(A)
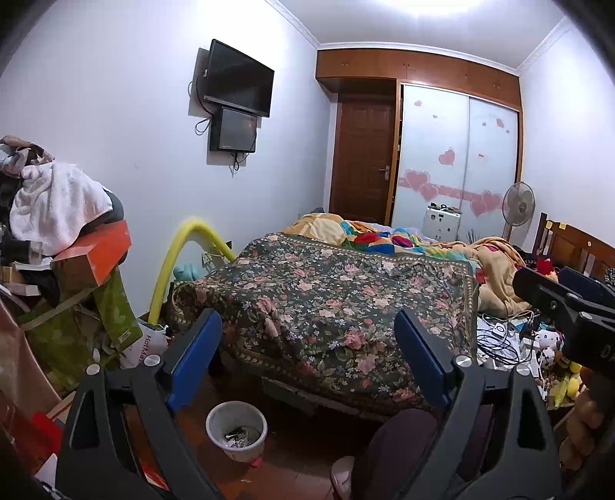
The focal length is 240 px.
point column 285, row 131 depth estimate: 202.4 centimeters
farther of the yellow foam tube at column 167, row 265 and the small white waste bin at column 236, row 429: the yellow foam tube
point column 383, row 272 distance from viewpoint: 90.0 centimeters
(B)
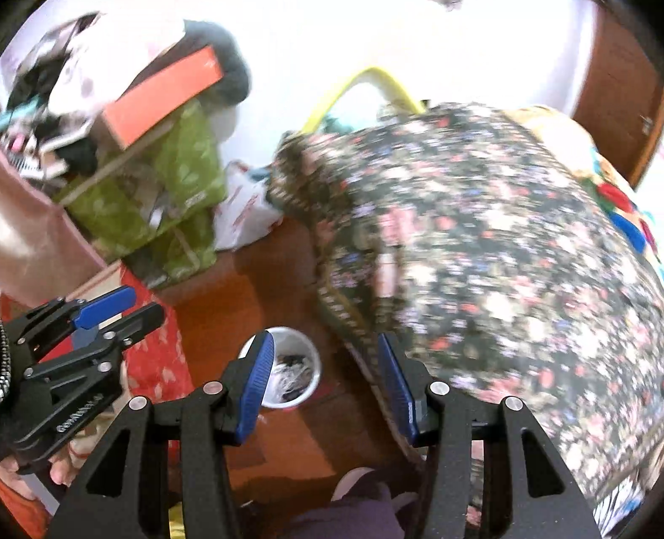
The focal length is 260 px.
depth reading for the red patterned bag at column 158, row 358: 52.5 centimeters
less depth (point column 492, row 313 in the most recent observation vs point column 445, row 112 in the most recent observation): point column 492, row 313 in the most recent observation
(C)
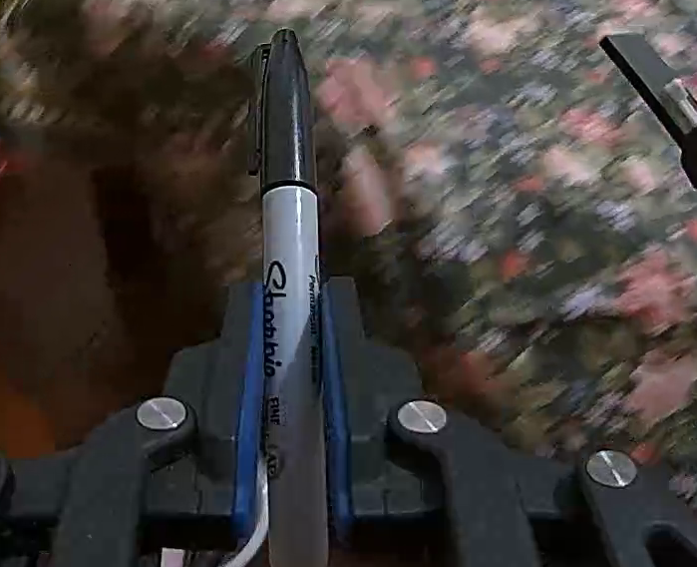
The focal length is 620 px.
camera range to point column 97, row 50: 45.1 centimeters
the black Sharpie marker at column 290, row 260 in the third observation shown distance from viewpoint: 12.4 centimeters
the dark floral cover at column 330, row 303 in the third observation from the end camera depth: 70.4 centimeters
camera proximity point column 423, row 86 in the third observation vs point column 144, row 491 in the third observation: point column 144, row 491 in the third observation
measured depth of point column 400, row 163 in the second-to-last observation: 41.3 centimeters
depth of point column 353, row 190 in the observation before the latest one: 36.1 centimeters
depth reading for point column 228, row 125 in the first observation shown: 127.3 centimeters
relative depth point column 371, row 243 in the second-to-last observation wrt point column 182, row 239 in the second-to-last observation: -38.3 centimeters
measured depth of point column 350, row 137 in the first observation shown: 296.1 centimeters
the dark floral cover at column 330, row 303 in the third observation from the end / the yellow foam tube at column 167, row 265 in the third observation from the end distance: 94.9 centimeters
